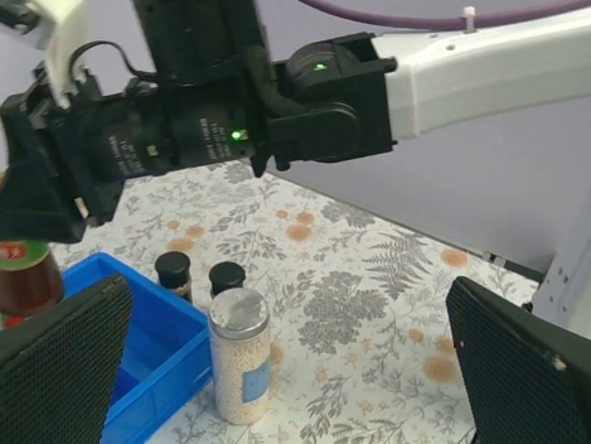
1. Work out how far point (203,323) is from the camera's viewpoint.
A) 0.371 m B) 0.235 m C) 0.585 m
C)
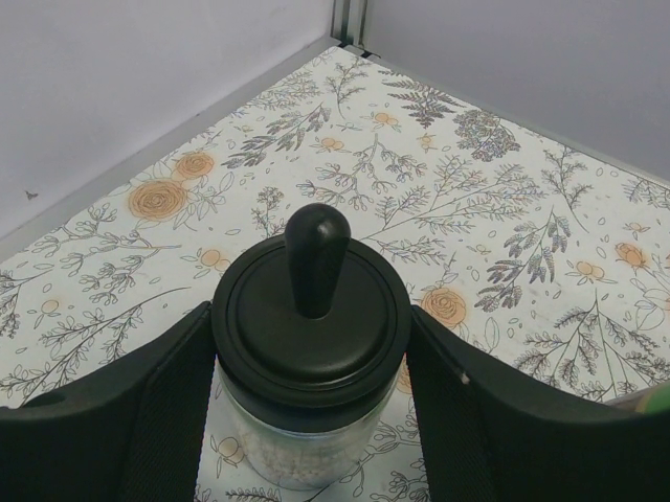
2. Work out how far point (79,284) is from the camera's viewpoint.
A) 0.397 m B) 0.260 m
B)
